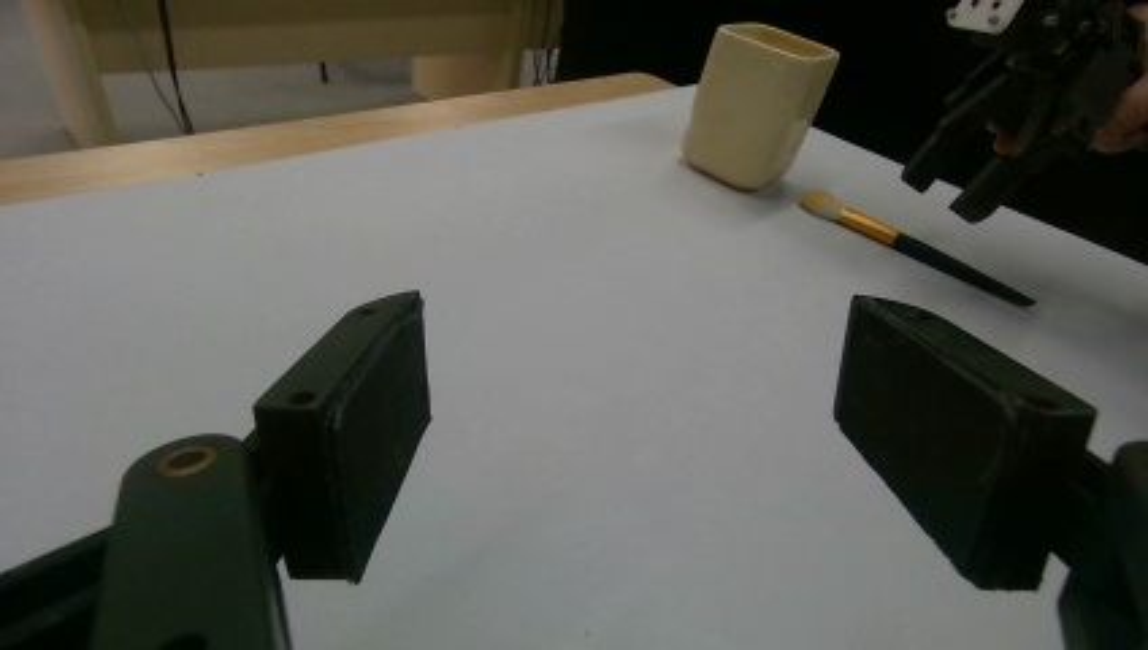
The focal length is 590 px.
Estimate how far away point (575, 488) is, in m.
0.24
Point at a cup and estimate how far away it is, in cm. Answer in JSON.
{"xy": [767, 74], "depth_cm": 43.6}
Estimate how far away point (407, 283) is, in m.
0.32
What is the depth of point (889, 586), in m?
0.23
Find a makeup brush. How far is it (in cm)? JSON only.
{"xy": [824, 207], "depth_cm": 48.0}
